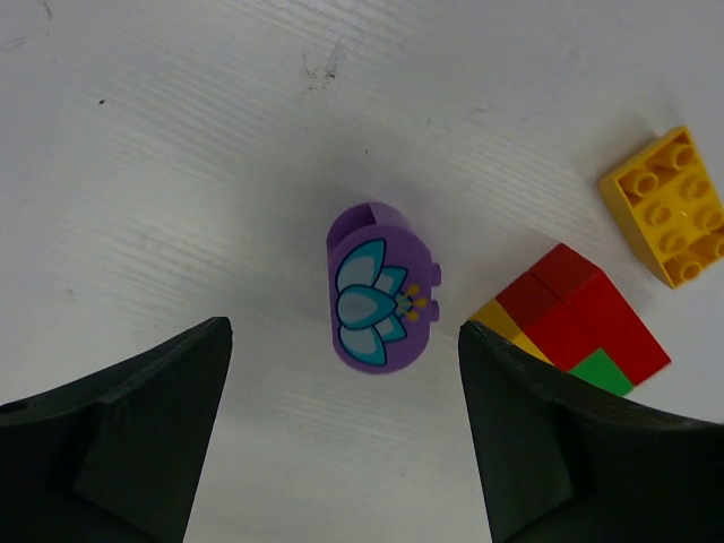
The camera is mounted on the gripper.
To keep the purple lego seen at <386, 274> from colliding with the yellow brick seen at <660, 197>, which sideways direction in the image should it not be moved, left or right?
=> Right
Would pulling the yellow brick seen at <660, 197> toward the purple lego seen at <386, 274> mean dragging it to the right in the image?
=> No
